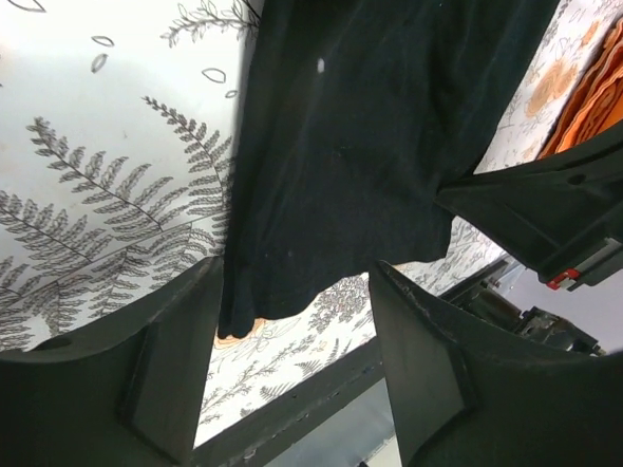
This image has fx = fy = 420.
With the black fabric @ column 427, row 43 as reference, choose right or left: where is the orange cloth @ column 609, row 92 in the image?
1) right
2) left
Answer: 1
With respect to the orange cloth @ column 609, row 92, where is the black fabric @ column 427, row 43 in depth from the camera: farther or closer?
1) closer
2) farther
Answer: 1
